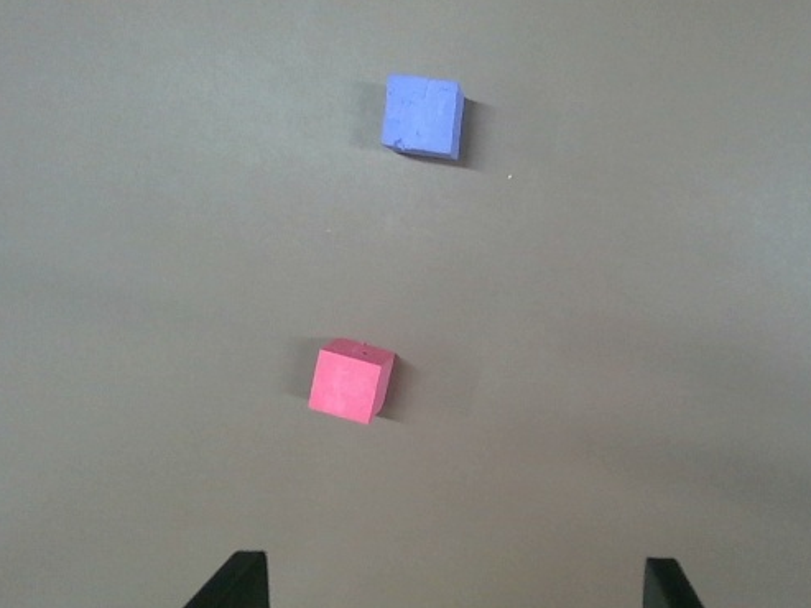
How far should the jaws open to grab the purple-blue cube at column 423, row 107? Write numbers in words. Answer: sixty-five millimetres
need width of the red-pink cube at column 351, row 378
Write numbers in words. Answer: sixty-seven millimetres
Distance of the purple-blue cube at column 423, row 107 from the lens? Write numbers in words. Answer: five hundred forty-two millimetres
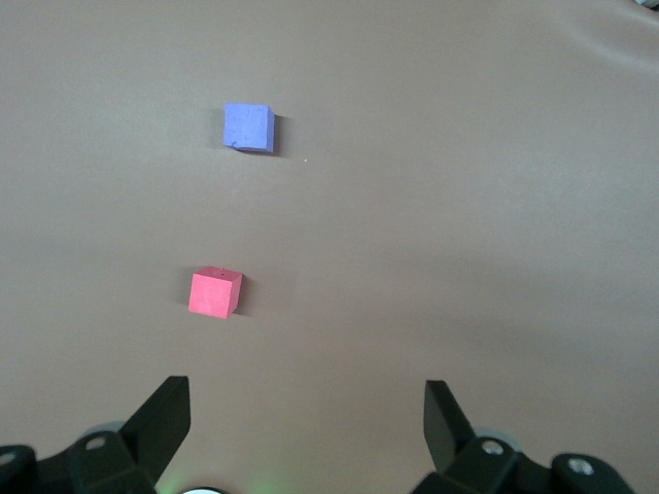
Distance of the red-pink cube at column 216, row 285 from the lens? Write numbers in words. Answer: five hundred ninety-one millimetres
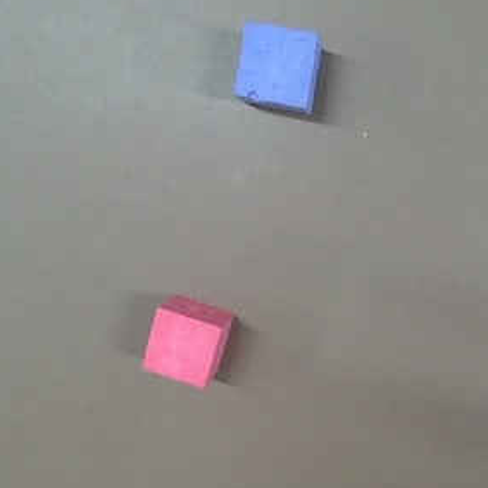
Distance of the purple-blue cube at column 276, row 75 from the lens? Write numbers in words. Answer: five hundred forty-one millimetres
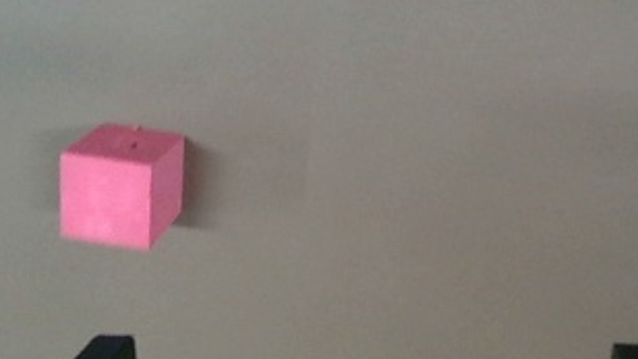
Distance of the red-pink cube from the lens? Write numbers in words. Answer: five hundred eight millimetres
